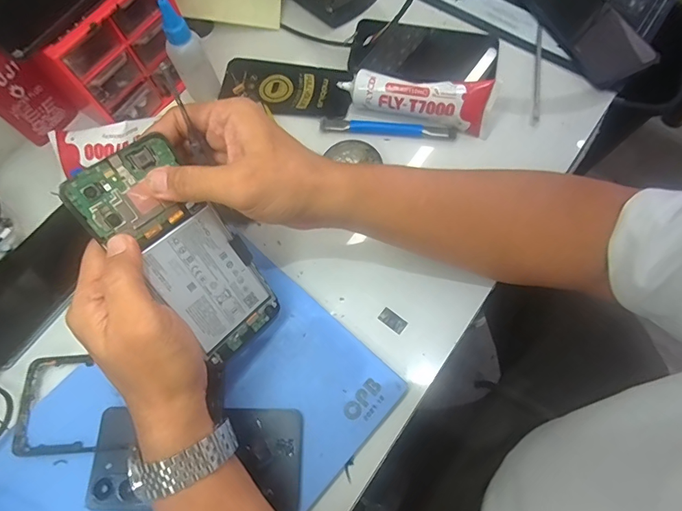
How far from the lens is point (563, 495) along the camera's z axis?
1.041ft

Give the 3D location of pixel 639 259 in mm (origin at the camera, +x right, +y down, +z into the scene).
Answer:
(214, 3, 300)

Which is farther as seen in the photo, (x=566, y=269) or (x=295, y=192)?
(x=566, y=269)

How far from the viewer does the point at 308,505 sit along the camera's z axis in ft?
1.049

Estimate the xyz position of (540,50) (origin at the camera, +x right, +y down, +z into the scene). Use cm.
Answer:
(22.2, -22.9, 46.6)

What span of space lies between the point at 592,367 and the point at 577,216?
0.289 m

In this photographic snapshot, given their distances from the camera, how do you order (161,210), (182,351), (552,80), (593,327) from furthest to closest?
(593,327) > (552,80) > (161,210) > (182,351)

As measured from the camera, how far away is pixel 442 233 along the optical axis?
12.47 inches

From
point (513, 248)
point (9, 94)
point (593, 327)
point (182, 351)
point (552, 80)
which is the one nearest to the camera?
point (182, 351)

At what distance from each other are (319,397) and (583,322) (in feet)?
1.240

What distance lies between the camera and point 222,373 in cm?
35.0

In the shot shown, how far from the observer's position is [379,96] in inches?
16.43

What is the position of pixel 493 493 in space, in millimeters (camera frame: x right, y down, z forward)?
(156, 244, 430)

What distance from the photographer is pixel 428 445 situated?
0.504 meters

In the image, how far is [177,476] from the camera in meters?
0.252

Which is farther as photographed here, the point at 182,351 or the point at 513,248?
the point at 513,248

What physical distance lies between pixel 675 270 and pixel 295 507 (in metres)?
0.316

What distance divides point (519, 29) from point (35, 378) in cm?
60.4

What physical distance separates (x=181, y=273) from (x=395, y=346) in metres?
0.187

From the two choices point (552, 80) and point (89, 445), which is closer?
point (89, 445)

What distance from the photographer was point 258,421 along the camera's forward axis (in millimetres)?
335

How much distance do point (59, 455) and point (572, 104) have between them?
1.881ft

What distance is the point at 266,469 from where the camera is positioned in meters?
0.325
